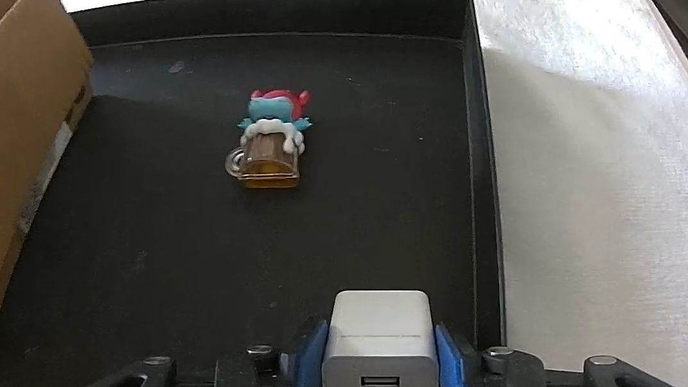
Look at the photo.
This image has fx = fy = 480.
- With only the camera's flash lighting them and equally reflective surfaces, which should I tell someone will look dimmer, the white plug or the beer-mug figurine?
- The beer-mug figurine.
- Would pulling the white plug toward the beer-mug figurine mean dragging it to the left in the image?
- Yes.
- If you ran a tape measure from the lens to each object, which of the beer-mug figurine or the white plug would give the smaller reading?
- The white plug.
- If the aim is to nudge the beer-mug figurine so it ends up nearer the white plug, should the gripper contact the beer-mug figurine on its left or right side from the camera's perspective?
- Left.
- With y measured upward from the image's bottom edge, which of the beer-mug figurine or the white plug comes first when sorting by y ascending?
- The white plug.
